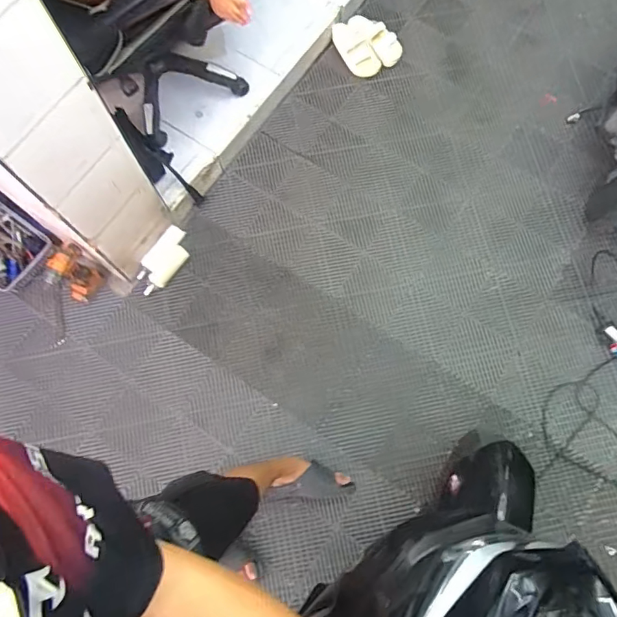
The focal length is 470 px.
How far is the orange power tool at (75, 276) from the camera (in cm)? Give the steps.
Opposite edges: (50, 255), (95, 293)
True size across the view: about 19.2 cm
Apparent size = sqrt((95 - 50)^2 + (293 - 255)^2) = 59 px
Distance = focal length * true size / apparent size = 470 * 19.2 / 59 = 152.9 cm
